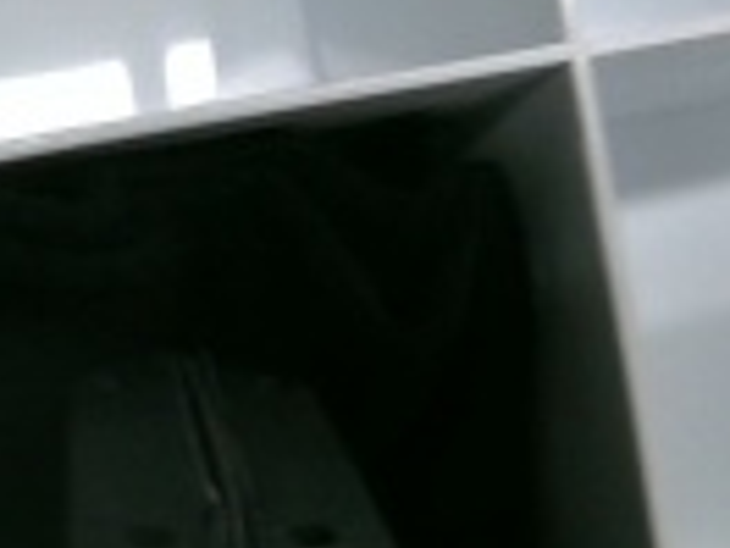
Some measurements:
**What's the range from the camera to the spot at pixel column 566, row 362 (inches)? Format: JSON**
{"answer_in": 4.0}

**Estimate the camera's range to the spot at pixel column 467, row 80. I need it in inches. Format: JSON**
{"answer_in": 3.7}

**Range to the spot at pixel column 74, row 334 (inches)? Format: JSON**
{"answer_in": 3.9}

**Which is the more faraway one, the spot at pixel column 677, row 484 or the spot at pixel column 478, row 69? Format: JSON**
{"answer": "spot at pixel column 677, row 484"}

**how far the spot at pixel column 74, row 334 from the spot at pixel column 478, row 69
I need it in inches. Format: JSON**
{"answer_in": 1.5}

**I want to know how far the spot at pixel column 566, row 362 is from the spot at pixel column 334, row 13. I need it in inches. Format: JSON**
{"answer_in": 2.2}

